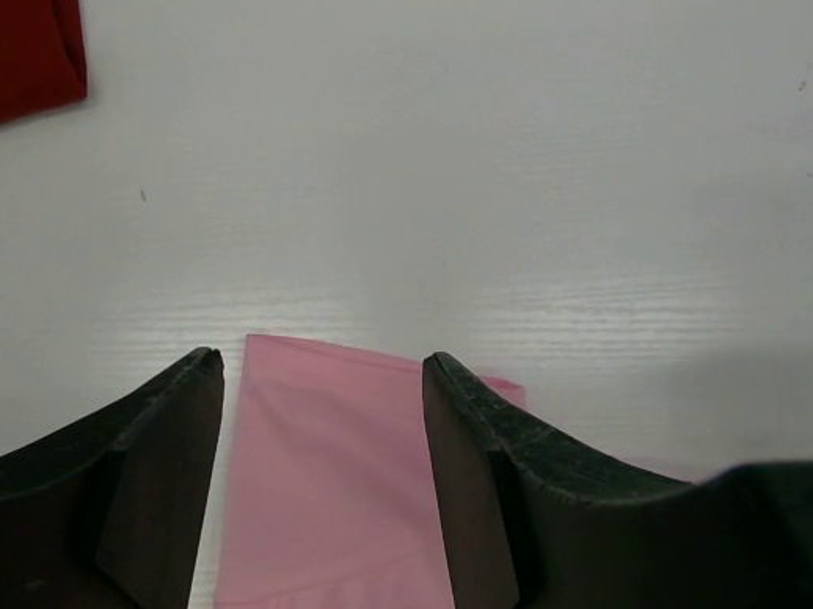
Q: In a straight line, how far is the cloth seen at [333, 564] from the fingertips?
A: 187 millimeters
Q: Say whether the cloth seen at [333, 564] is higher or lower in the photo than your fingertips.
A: lower
